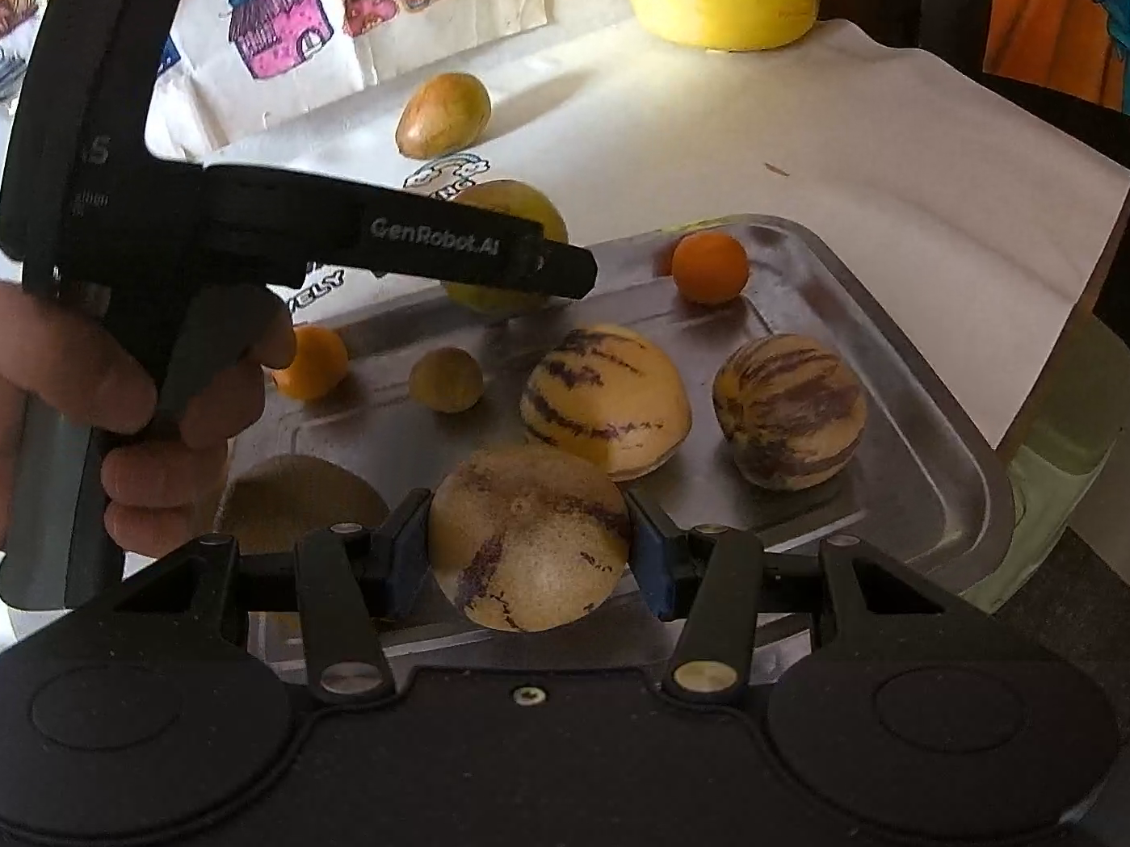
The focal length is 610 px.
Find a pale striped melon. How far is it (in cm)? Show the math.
Position in the image: (529, 538)
Edges: (434, 537), (627, 537)
Size in pixels = 627 - 434 = 193 px
Real size: about 3.9 cm
Distance = focal length * real size / size in pixels = 610 * 3.9 / 193 = 12.3 cm
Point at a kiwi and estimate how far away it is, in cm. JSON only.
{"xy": [301, 505], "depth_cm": 17.4}
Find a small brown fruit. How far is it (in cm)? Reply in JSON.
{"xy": [447, 380], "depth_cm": 23.5}
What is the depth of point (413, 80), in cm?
47.7
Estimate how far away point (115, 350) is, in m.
0.122
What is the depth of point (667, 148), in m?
0.360
